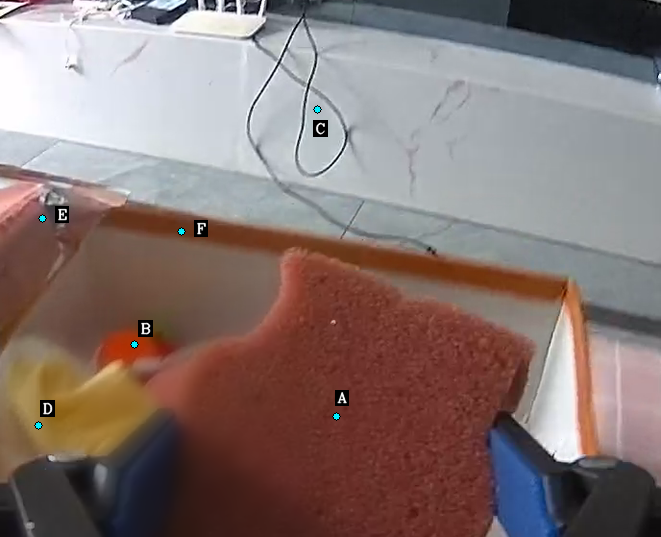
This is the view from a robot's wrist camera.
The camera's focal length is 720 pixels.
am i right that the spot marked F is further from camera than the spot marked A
Yes.
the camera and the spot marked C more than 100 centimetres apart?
Yes.
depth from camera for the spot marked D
Its depth is about 30.8 centimetres.
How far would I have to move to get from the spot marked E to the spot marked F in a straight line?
It's about 23.3 centimetres.
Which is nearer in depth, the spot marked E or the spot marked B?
The spot marked E, it seems.
